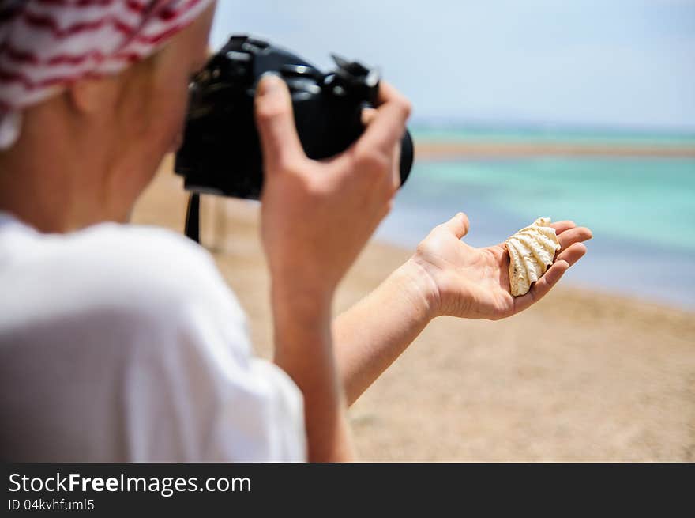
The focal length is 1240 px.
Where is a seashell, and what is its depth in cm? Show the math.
Pixel: (531, 255)
Opposite edges: (513, 295), (546, 217)
Span in pixels = √((546 − 513)² + (295 − 217)²) = 85 px
Actual span ≈ 7.0 cm
Depth = focal length × actual span ÷ span in pixels = 1240 × 7.0 ÷ 85 = 102.1 cm
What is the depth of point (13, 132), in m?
0.598
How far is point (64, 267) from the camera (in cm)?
57.4
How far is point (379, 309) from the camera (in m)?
0.936
